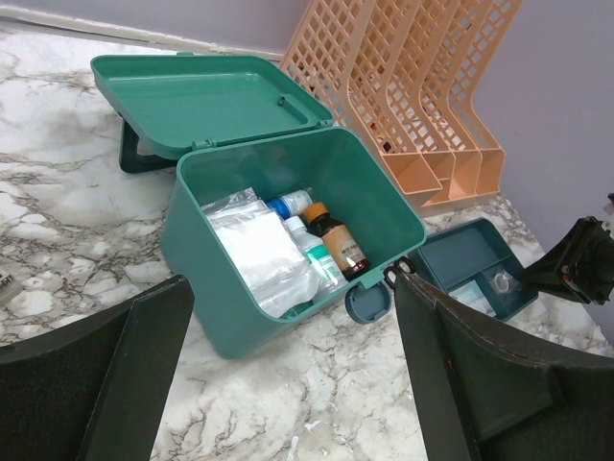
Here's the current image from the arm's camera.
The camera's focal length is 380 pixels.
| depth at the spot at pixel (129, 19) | 521 mm |
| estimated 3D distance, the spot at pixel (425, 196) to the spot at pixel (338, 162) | 150 mm |
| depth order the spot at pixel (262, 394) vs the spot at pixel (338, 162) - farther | the spot at pixel (338, 162) |
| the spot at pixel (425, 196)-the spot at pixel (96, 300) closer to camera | the spot at pixel (96, 300) |
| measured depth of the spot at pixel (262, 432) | 335 mm |
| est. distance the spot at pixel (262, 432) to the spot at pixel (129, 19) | 554 mm |
